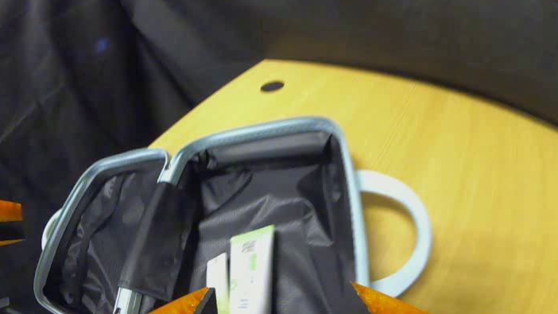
Estimate the distance between the camera and the table seen at <483, 210>. Report lengths in mm.
238 millimeters
Say how much deeper the surface at <105, 136> sits than the surface at <274, 71>. Report lengths in mm.
211 millimeters
Estimate, in the real 3D scene, the distance from the surface at <327, 233> to the table seen at <483, 210>. Report lengths in mm.
212 millimeters
For this image, determine the depth of the surface at <329, 25>. Report lengths in mm.
465 millimeters
does the surface at <253, 251> sit further than 100 millimeters away from the lens
yep
how far away is the surface at <393, 115> from the camera in this shot
Report lengths in mm.
410 millimeters
Where along the depth axis is the surface at <327, 233>, counting from the camera? Report lengths in mm.
257 millimeters
